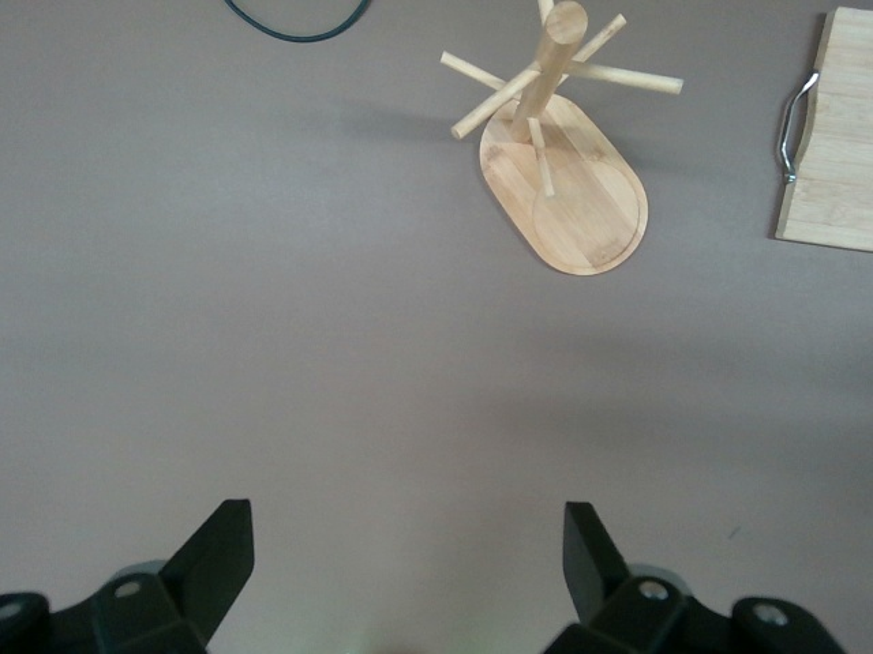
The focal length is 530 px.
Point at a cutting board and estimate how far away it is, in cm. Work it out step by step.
Pixel: (828, 203)
Opposite edges: (824, 29), (824, 244)
Size in pixels = 244 − 29 = 215 px
Real size ≈ 22.6 cm
Distance = focal length × real size / size in pixels = 530 × 22.6 / 215 = 55.7 cm
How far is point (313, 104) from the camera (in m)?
0.60
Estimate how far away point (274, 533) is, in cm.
67.6
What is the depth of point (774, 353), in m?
0.62
